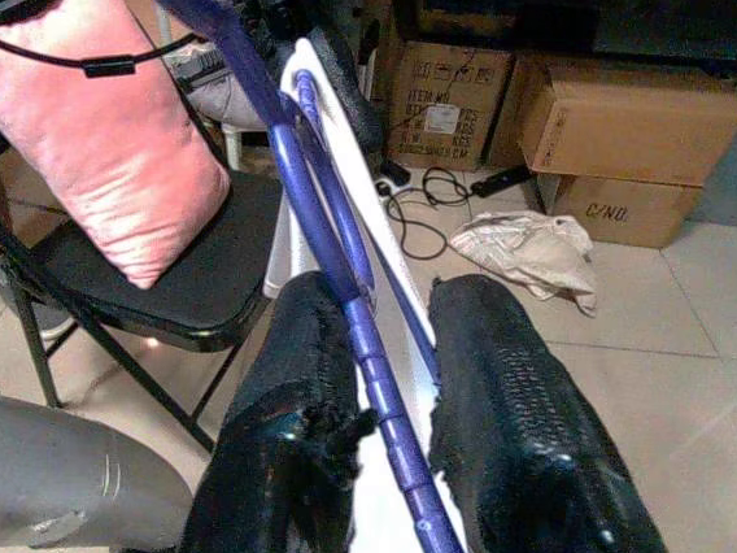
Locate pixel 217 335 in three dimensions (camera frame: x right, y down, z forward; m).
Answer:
(-0.210, 0.082, 0.722)

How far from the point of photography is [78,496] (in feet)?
1.244

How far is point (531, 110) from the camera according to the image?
1.324 m

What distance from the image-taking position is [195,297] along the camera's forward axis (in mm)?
759

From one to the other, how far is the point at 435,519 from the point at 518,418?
26mm

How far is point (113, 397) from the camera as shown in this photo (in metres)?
1.040

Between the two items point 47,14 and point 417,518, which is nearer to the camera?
point 417,518

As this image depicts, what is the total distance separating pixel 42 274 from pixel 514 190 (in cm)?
125.6

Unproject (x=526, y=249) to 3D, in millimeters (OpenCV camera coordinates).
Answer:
(384, -65, 1280)

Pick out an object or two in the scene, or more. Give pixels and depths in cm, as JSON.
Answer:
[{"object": "black chair", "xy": [165, 282], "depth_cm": 77.4}, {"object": "pink cushion", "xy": [100, 126], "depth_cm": 69.2}]

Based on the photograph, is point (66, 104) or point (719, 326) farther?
point (719, 326)

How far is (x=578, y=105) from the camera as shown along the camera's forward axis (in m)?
1.183

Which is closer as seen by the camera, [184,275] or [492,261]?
[184,275]

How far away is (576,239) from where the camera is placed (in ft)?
4.234

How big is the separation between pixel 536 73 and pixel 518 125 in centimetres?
14.5

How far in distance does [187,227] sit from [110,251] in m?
0.115

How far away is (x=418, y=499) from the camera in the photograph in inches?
3.09

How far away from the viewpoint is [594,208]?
4.389 feet
